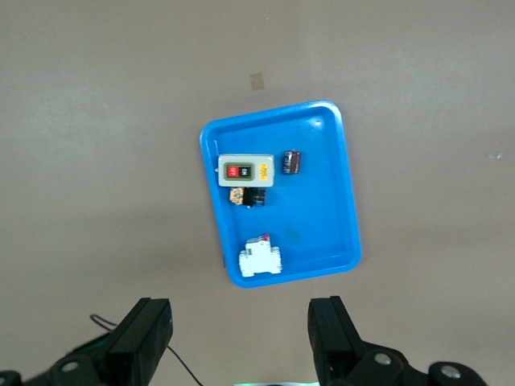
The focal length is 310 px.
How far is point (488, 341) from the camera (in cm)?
65.6
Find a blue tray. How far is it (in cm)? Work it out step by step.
Pixel: (308, 219)
Edges: (267, 110), (297, 279)
Size in the image = √((297 - 267)² + (279 - 110)²) = 172 px
Physical size ≈ 32.7 cm
Depth = focal length × physical size / size in the image = 310 × 32.7 / 172 = 58.9 cm
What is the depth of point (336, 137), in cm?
57.1
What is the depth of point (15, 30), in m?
0.58
